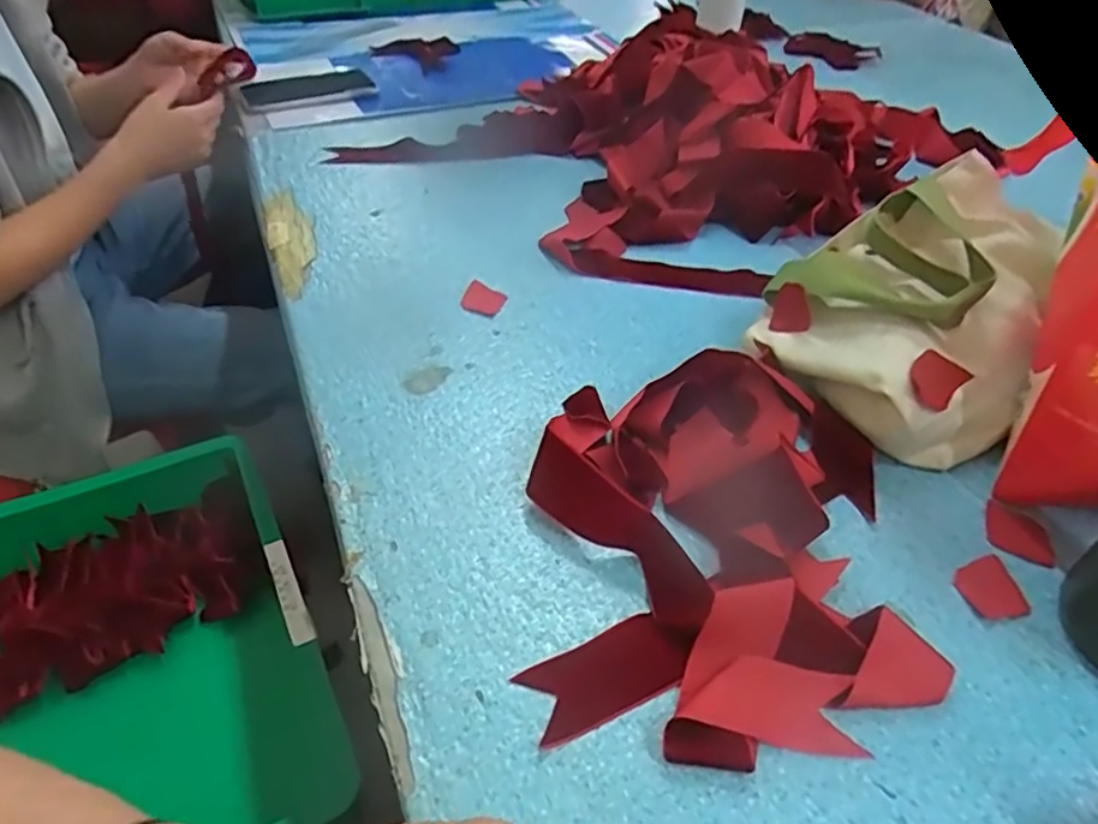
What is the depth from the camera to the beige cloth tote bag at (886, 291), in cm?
49.7
